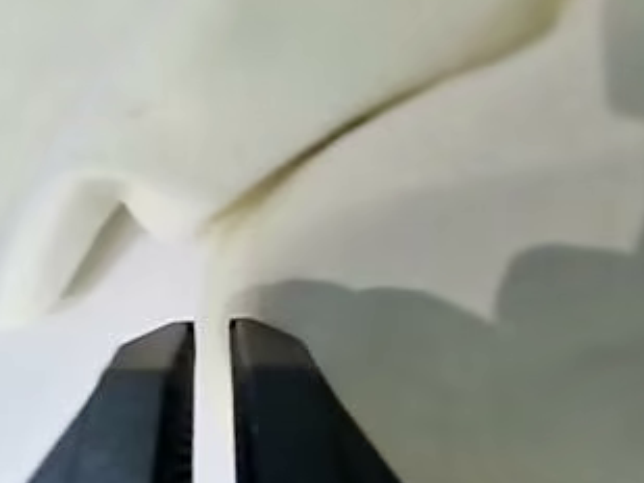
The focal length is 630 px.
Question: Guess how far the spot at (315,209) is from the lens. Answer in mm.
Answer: 103 mm

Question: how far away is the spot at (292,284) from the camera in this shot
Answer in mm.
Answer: 103 mm

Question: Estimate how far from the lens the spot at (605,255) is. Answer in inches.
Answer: 3.5 in

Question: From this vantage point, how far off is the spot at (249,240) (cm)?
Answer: 10.7 cm

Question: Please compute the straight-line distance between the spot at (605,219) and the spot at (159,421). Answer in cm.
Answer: 6.4 cm

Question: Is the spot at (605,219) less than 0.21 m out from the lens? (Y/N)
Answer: Y

